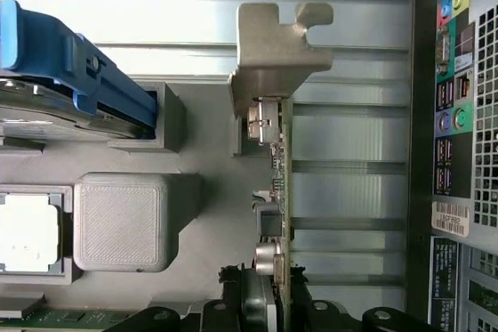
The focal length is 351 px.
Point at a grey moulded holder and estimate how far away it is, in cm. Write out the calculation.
Location: (124, 220)
Opposite edges: (137, 173), (137, 271)
Apparent size = 271 - 173 = 98 px
True size ≈ 2.8 cm
Distance from the camera = focal length × true size / apparent size = 351 × 2.8 / 98 = 10.0 cm
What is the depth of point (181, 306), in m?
0.23
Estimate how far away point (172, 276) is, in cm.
23.9
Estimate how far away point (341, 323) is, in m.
0.10
